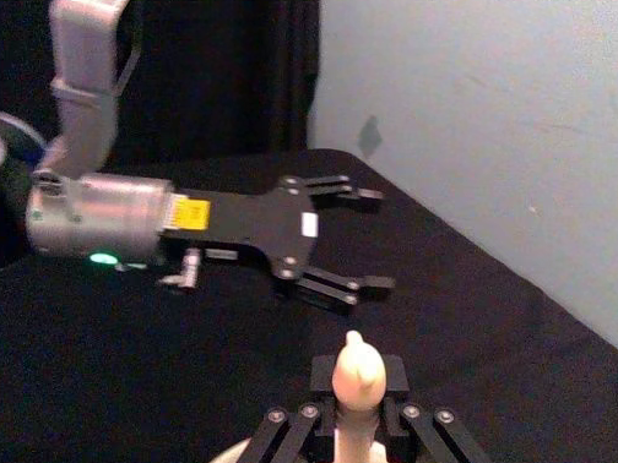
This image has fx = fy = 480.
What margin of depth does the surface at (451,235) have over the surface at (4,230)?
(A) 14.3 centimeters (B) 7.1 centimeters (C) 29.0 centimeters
(C)
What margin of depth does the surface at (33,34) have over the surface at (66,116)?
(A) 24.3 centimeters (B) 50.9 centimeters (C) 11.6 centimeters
(B)
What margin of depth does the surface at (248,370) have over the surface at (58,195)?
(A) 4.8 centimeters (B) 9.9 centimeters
(B)
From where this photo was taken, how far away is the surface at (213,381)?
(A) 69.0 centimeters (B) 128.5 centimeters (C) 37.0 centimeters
(C)
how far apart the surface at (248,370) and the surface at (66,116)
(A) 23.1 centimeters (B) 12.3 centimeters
(A)
